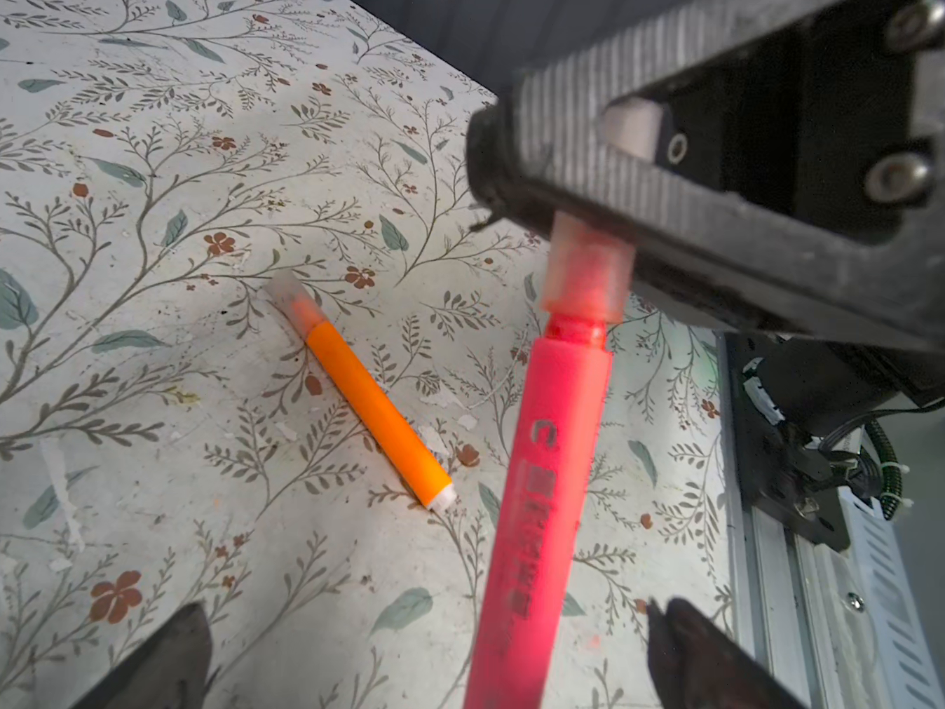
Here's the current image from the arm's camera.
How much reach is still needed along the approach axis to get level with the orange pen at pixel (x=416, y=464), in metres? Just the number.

0.100

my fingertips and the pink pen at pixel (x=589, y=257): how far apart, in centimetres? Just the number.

7.4

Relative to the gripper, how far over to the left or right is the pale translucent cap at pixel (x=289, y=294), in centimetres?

left by 6.8

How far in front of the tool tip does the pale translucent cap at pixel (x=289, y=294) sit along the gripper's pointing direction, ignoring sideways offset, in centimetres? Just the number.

15.9

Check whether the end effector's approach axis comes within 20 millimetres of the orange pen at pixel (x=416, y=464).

No.

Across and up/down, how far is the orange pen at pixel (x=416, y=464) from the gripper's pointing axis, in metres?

left by 0.006; down by 0.041

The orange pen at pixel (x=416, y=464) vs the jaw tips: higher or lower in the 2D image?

Higher.

